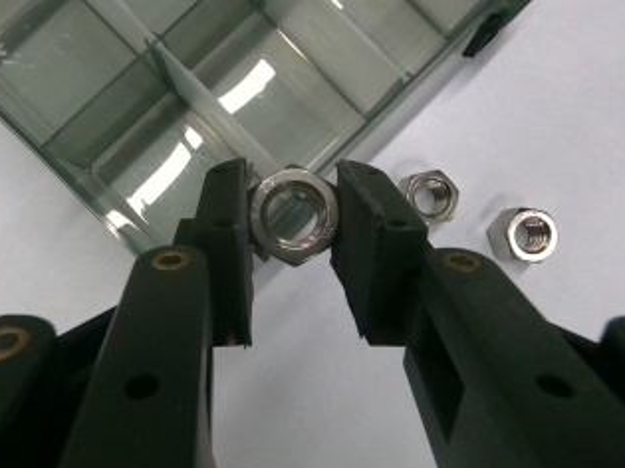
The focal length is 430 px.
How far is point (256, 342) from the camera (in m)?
0.171
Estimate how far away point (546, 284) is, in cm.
17.9
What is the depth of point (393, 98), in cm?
13.9
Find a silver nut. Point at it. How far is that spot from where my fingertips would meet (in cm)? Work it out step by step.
Where the fingertips would meet: pixel (286, 219), depth ≈ 10.8 cm
Silver nut: pixel (526, 223), depth ≈ 17.3 cm
Forward = object depth − fingertip depth = 17.3 − 10.8 = 6.5 cm
Right of the fingertips ≈ 10.0 cm
Down from the fingertips ≈ -0.1 cm
Straight-line distance = √(forward² + right² + down²) = √(6.5² + 10.0² + (-0.1)²) = 11.9 cm
